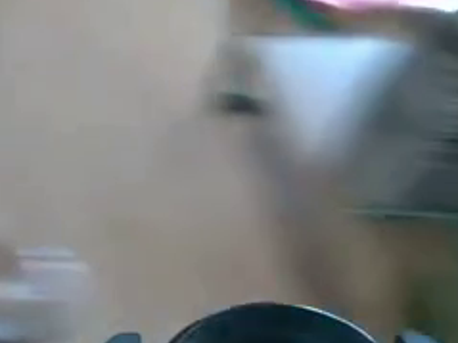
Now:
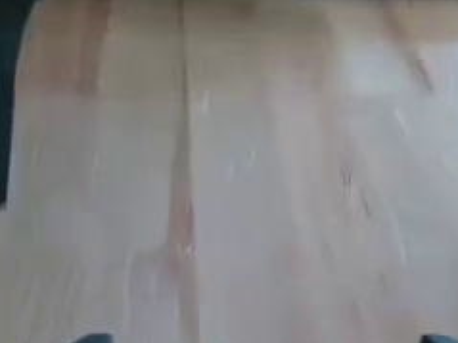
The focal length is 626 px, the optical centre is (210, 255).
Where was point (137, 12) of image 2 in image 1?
out of view
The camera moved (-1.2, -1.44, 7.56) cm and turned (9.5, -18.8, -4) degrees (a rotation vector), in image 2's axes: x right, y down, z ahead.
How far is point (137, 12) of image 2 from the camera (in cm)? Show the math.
In image 1: out of view, so can't triangulate
Estimated depth ≈ 36.6 cm
